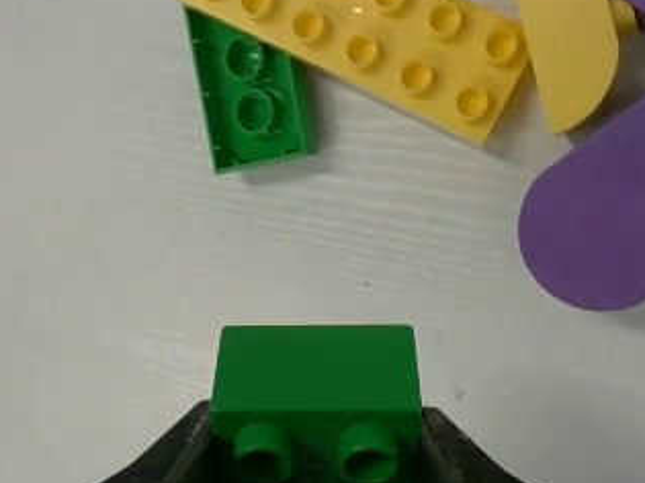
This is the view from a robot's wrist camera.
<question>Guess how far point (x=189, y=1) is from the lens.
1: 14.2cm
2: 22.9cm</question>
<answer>2</answer>
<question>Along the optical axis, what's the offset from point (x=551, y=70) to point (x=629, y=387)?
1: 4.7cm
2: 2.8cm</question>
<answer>2</answer>
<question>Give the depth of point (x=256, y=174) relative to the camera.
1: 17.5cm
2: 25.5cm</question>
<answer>2</answer>
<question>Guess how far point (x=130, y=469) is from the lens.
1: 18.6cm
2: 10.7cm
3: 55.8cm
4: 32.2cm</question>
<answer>2</answer>
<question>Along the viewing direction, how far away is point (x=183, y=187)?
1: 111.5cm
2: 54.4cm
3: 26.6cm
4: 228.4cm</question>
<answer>3</answer>
